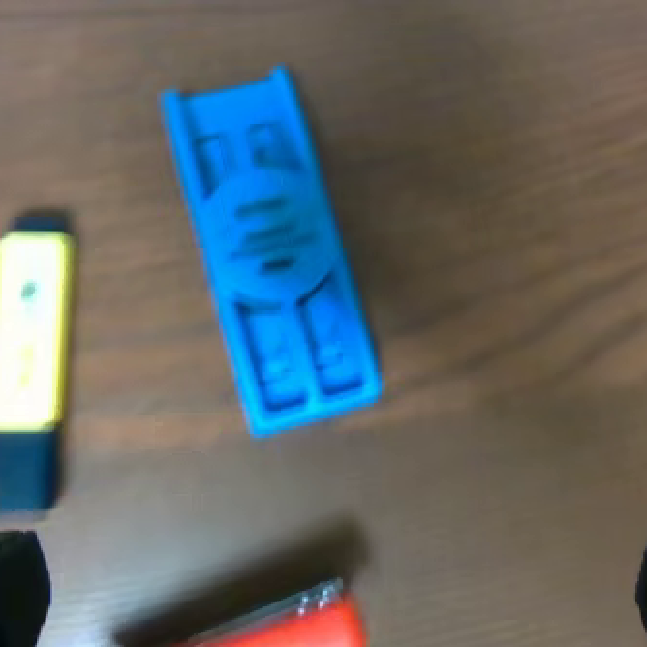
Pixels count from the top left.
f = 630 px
Does the end effector need a leftward or rightward shift to align with the yellow highlighter at x=35, y=250?
=> left
How far does the hand have to reach forward to get level with the blue case at x=241, y=146, in m? A rough figure will do.
=> approx. 0.20 m
For the fingers to point straight at the blue case at x=241, y=146, how much horizontal and vertical travel is needed, in m? A rough figure will do.
=> 0.04 m left; 0.04 m up
